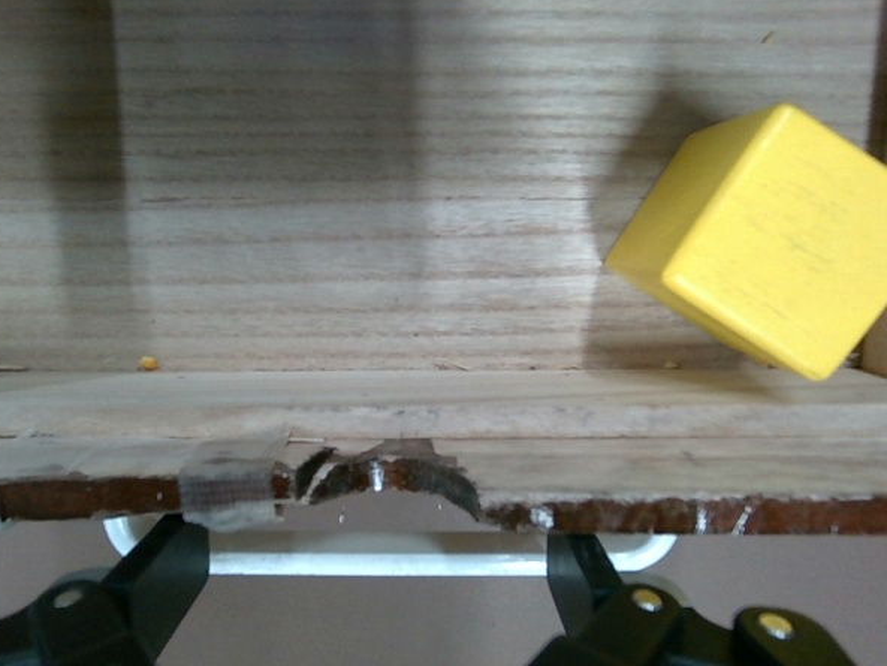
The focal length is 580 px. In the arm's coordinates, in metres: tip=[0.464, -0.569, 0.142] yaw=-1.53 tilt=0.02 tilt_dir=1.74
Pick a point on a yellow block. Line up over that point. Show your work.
Yellow block: at (759, 232)
Going straight down, the gripper lands at: (376, 532)
Offset right in the picture: about 0.091 m
Offset up in the picture: about 0.081 m
Picture right, in the arm's axes = (cos(yaw), sin(yaw)) = (cos(-1.53), sin(-1.53)) = (0.041, -0.999)
Picture up, in the arm's axes = (-sin(yaw), cos(yaw)) = (0.999, 0.041)
Move = offset right * picture right + offset up * picture up = 0.091 * (0.041, -0.999) + 0.081 * (0.999, 0.041) = (0.085, -0.088) m
New position = tip + move = (0.464, -0.569) + (0.085, -0.088) = (0.549, -0.657) m
Distance to move = sqrt(0.085^2 + (-0.088)^2) = 0.122 m
Already lined up (within 0.02 m)? 0.122 >= 0.02, so no
